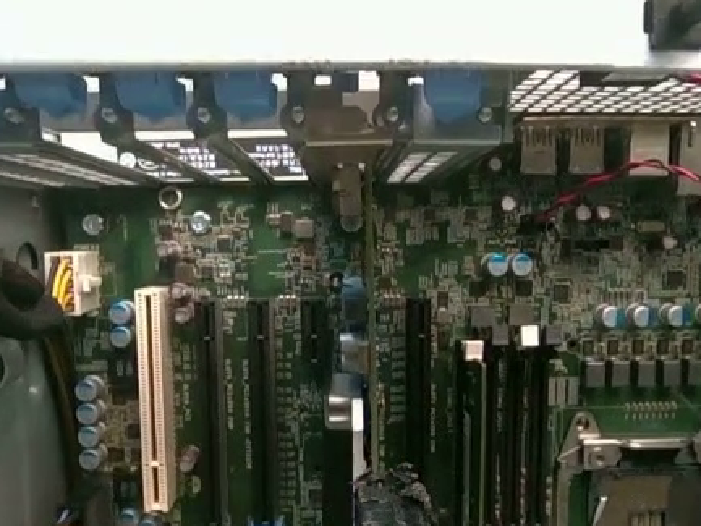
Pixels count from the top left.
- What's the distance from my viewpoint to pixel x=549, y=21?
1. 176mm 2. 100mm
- 2. 100mm
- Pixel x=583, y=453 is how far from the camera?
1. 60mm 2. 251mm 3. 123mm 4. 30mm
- 2. 251mm
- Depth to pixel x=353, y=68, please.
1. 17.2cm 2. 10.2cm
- 2. 10.2cm
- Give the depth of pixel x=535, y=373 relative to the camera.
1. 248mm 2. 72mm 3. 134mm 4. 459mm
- 1. 248mm
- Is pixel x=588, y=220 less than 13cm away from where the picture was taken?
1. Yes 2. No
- 2. No
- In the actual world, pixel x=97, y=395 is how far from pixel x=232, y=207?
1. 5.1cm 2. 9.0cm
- 2. 9.0cm
